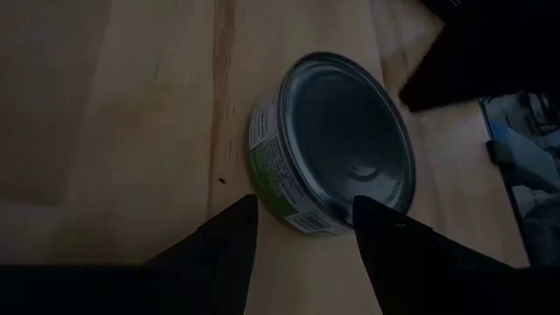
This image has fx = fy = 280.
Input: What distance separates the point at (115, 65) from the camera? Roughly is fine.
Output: roughly 110mm
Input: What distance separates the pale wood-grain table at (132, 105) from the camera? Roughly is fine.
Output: roughly 110mm
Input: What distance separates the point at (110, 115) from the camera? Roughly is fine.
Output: roughly 104mm
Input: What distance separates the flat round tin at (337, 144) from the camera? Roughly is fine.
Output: roughly 119mm
